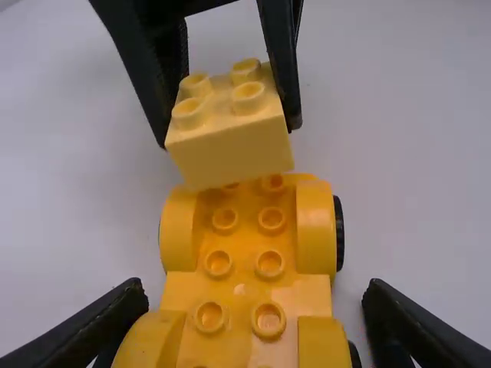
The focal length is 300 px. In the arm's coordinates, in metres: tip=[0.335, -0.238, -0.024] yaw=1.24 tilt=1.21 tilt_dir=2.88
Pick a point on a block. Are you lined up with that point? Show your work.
Block: pixel (229, 149)
Spot straight below the gripper: (253, 295)
Error right in the picture ≈ 0.000 m
Error up in the picture ≈ 0.023 m
Picture right, in the arm's axes = (cos(yaw), sin(yaw)) = (cos(1.24), sin(1.24)) = (0.325, 0.946)
Picture up, in the arm's axes = (-sin(yaw), cos(yaw)) = (-0.946, 0.325)
Move = error right × picture right + error up × picture up = 0.000 × (0.325, 0.946) + 0.023 × (-0.946, 0.325) = (-0.022, 0.007) m
New position = tip + move = (0.335, -0.238) + (-0.022, 0.007) = (0.313, -0.231) m
Distance to move = √((-0.022)² + 0.007²) = 0.023 m
Lined up (within 0.02 m)? 0.023 ≥ 0.02, so no
